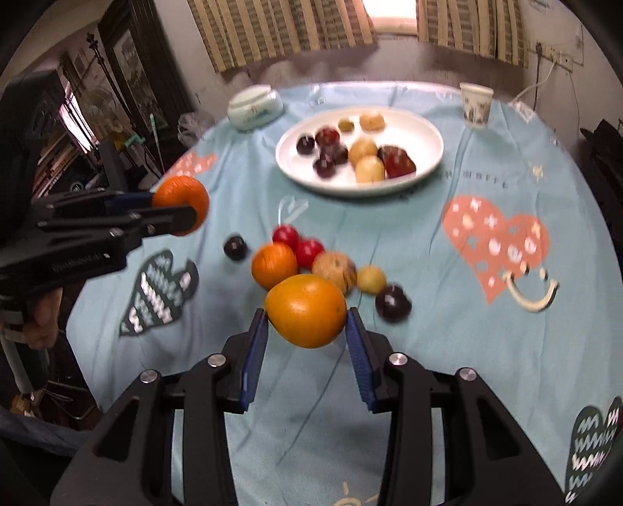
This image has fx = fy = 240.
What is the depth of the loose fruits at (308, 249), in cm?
23.2
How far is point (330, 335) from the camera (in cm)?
10.6
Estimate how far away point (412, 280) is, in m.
0.214
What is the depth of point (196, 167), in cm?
44.7
